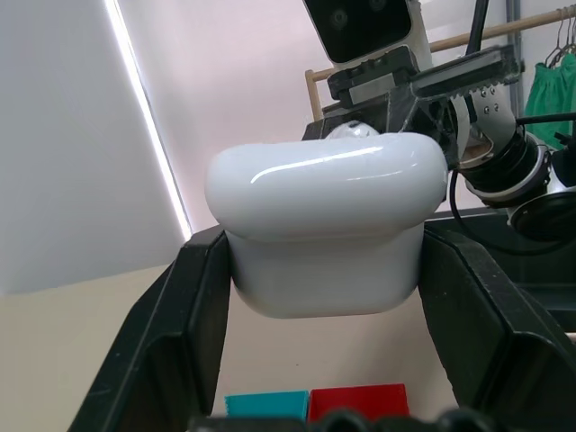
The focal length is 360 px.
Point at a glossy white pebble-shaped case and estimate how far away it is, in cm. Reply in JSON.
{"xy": [328, 229], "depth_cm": 7.7}
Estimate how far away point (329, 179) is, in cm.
7.3
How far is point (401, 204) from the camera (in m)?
0.074
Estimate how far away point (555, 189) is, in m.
0.281
